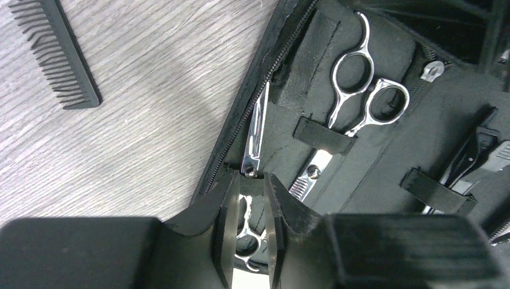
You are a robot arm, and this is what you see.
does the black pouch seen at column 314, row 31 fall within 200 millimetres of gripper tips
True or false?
True.
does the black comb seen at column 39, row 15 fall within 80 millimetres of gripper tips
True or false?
False.
